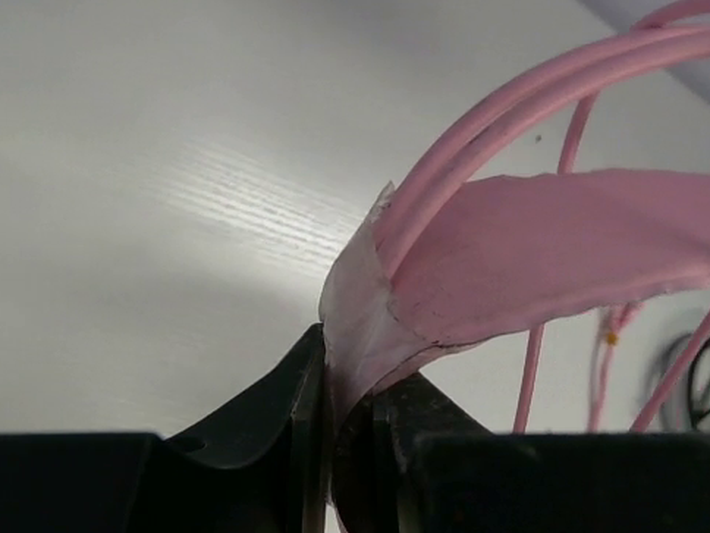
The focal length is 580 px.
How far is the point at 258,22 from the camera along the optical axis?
34.6cm

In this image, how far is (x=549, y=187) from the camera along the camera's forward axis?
0.115 m

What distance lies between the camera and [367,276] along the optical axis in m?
0.112

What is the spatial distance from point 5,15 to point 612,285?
0.314 meters

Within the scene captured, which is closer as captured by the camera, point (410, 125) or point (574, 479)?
point (574, 479)

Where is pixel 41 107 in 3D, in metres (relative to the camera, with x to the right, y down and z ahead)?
(-0.158, -0.080, 0.295)

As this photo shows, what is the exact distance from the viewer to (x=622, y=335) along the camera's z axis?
1.644 feet

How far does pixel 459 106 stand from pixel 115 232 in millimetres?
250

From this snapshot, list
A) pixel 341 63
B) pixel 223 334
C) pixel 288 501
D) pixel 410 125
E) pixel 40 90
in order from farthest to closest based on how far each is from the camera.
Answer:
pixel 410 125, pixel 341 63, pixel 223 334, pixel 40 90, pixel 288 501

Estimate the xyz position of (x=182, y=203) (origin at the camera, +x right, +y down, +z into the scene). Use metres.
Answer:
(-0.097, -0.035, 0.327)

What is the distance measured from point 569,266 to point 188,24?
11.62 inches

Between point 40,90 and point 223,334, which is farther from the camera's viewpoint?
point 223,334

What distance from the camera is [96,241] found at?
307 millimetres

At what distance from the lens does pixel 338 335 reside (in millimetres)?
112

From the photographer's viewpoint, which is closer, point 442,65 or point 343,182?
point 343,182

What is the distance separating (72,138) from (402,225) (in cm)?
25.1

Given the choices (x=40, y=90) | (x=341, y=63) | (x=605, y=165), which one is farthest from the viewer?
(x=605, y=165)

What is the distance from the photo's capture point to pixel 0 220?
287 millimetres

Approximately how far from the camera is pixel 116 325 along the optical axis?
312mm

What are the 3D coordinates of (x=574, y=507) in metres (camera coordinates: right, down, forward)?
(0.012, 0.013, 0.031)

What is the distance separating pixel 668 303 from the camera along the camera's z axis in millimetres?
531

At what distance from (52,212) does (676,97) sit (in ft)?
1.764

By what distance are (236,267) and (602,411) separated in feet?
1.133
